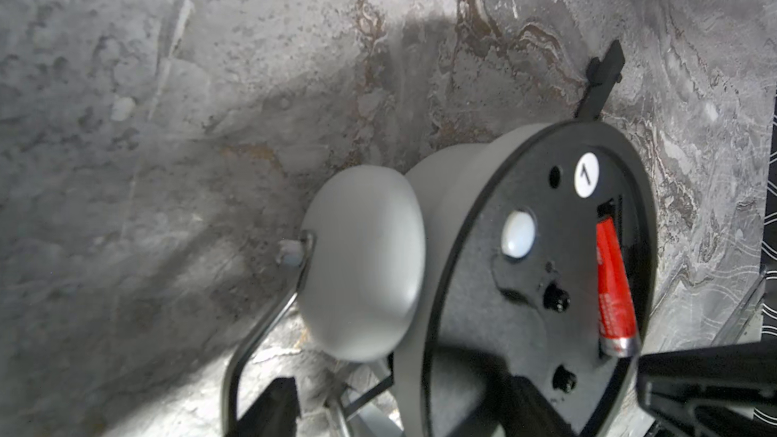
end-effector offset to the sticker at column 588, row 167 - 0.06 metres to the right, 0.05 metres up and 0.04 metres forward
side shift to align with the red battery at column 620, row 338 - 0.07 metres to the right
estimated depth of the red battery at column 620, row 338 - 0.12 metres
